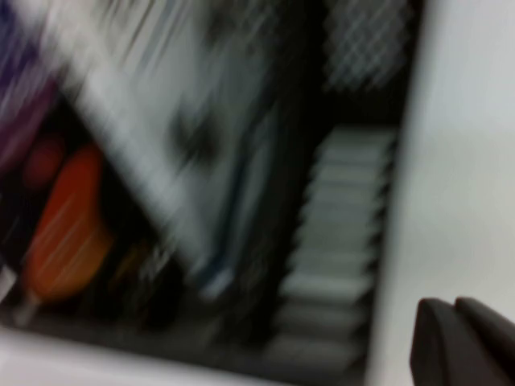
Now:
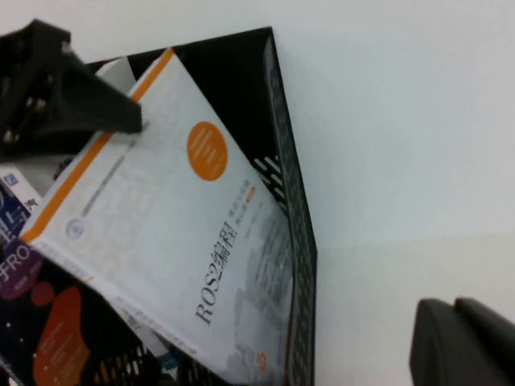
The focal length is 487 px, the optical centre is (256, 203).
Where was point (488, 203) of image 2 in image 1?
out of view
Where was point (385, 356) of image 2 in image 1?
[485, 296]
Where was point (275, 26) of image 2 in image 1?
out of view
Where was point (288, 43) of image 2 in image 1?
out of view
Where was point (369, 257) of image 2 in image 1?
[471, 157]
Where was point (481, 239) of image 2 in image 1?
out of view
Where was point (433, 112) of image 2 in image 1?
out of view
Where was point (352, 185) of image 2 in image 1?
[478, 56]
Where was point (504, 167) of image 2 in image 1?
out of view
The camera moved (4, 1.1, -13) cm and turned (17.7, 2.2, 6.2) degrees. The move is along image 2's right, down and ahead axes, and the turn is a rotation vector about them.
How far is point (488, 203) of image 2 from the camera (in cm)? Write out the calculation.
Same point in image 1: out of view, so can't triangulate
Depth ≈ 51.5 cm
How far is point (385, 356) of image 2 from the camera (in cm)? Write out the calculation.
Same point in image 1: (485, 296)
Lens distortion: small
Corrected for the turn = (485, 296) rotated by (-17.7, -2.2, -6.2) degrees = (503, 435)
Parallax in x = 503 − 385 = 118 px
Pixels from centre = 503 − 256 = 247 px
Depth = (focal length × move right − pixels from centre × move ahead) ÷ parallax = (487 × 4 − 247 × (-13)) ÷ 118 = (1948 − (-3211)) ÷ 118 = 5159 ÷ 118 = 43.7 cm
